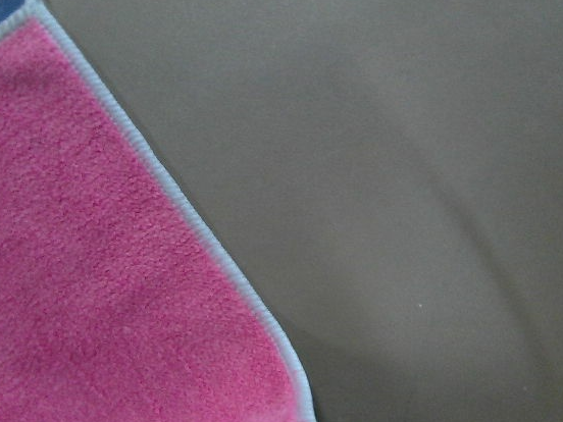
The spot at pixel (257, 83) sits 0.195 m from the camera.
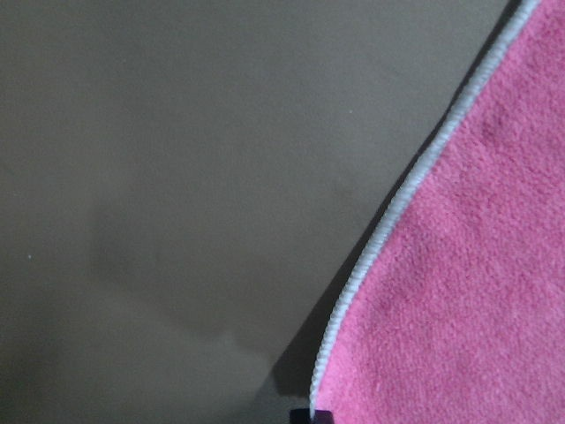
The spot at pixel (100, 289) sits 0.172 m from the camera.
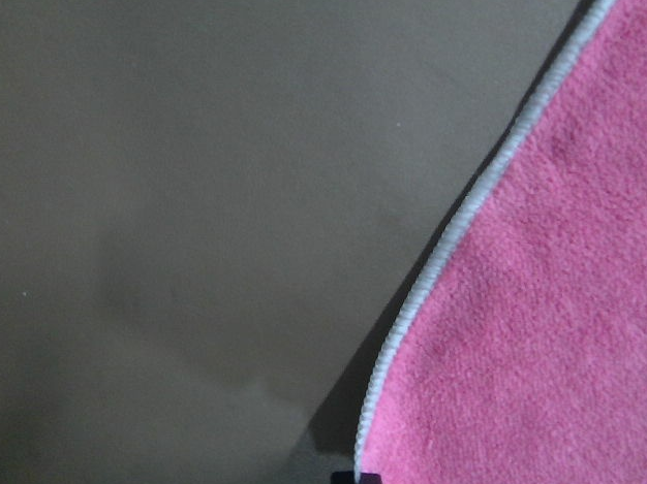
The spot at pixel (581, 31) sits 0.157 m from the camera.
